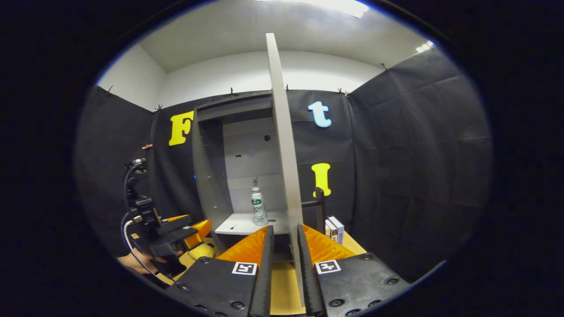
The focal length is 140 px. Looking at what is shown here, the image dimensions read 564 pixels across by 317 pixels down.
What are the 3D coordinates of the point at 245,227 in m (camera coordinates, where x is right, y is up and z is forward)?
(-0.163, -0.319, 0.531)

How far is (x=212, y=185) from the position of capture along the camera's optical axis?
1.793 feet

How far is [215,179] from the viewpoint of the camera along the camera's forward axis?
590 mm

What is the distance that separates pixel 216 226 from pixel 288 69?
4.663 ft

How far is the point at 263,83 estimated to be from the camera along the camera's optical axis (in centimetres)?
104.5

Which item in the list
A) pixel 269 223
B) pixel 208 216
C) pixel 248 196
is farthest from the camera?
pixel 248 196

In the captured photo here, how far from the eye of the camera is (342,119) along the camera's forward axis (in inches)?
38.80

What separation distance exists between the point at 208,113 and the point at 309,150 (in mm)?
707

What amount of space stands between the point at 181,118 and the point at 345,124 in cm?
124.3

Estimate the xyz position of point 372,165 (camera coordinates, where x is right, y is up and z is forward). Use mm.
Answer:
(597, -26, 807)

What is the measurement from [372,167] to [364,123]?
1.151 ft

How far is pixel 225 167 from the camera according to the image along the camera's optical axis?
745mm

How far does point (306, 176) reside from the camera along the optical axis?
38.21 inches

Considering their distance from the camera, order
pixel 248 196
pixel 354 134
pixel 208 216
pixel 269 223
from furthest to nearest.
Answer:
pixel 354 134 → pixel 248 196 → pixel 269 223 → pixel 208 216

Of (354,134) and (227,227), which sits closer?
(227,227)

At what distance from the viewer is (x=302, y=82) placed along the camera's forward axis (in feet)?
3.384

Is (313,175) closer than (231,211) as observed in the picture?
No

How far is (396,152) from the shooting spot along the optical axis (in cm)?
60.0

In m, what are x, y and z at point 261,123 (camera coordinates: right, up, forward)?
(-0.121, 0.244, 0.756)

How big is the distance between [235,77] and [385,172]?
1452mm

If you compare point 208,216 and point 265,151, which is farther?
point 265,151

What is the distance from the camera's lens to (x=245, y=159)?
29.85 inches

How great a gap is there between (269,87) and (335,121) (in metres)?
0.640
